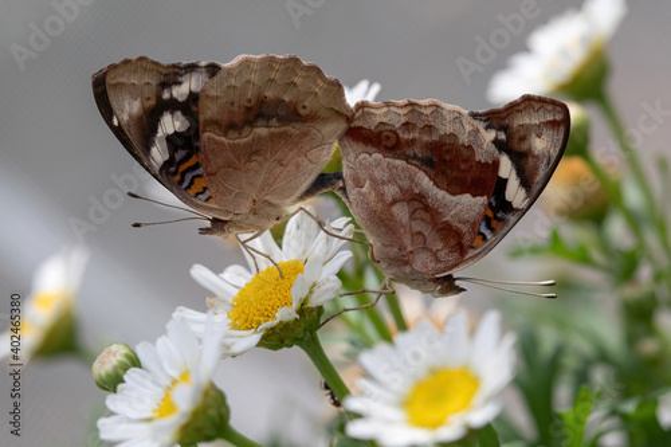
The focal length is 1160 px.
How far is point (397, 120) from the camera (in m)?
0.14
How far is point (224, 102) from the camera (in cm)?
14.7
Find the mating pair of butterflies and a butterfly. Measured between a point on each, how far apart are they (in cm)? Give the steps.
Mating pair of butterflies: pixel (298, 132), depth ≈ 15.1 cm
Butterfly: pixel (228, 133), depth ≈ 14.9 cm
Difference in the image plane ≈ 0.9 cm
Depth difference = 15.1 − 14.9 = 0.2 cm
Straight-line distance = √(difference in the image plane² + depth difference²) = √(0.9² + 0.2²) = 0.9 cm
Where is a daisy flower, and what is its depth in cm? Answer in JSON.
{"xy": [273, 289], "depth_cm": 14.4}
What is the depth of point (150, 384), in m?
0.14
